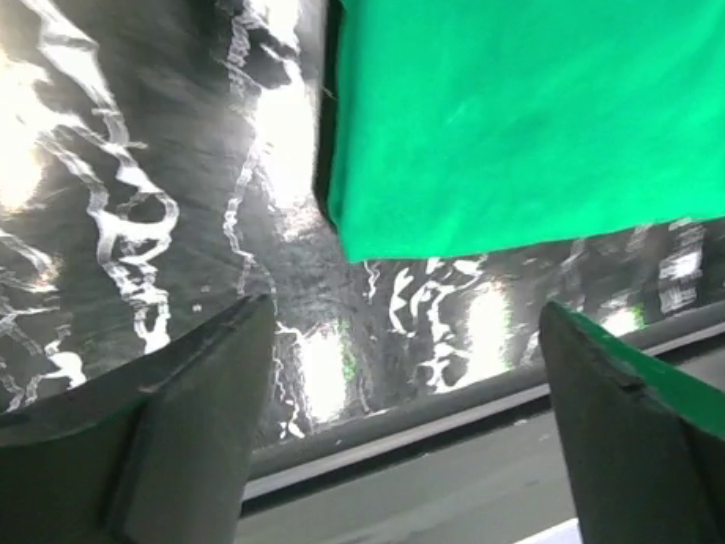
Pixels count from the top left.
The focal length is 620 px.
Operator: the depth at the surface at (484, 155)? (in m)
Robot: 0.231 meters
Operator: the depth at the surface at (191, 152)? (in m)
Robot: 0.224 meters
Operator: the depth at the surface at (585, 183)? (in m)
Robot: 0.240 meters
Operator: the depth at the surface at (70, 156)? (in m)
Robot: 0.212 meters
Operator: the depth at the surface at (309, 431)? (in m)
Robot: 0.316 meters
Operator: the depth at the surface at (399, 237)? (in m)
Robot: 0.240 meters
